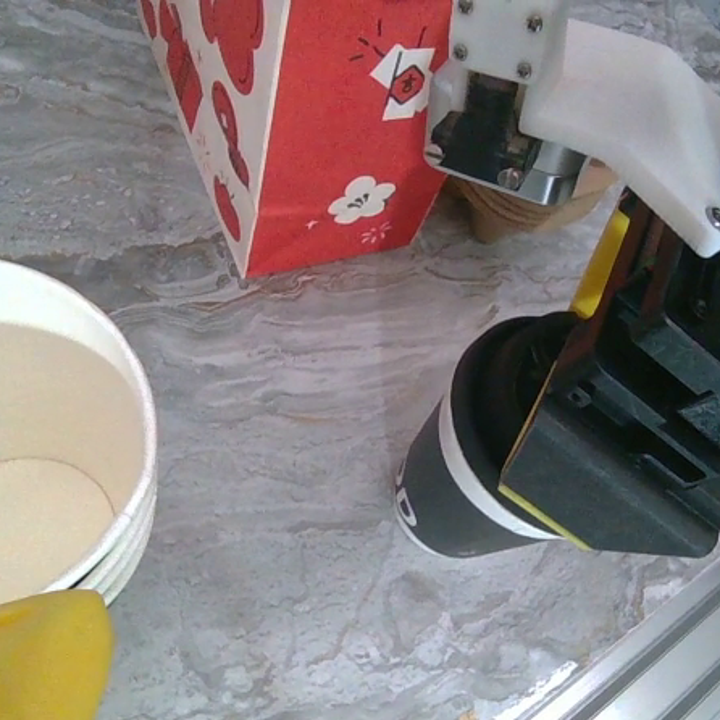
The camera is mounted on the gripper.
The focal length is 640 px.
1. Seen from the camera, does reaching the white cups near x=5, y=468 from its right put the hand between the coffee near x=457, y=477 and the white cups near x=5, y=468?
Yes.
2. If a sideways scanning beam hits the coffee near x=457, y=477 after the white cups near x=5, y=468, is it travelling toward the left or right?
Right.
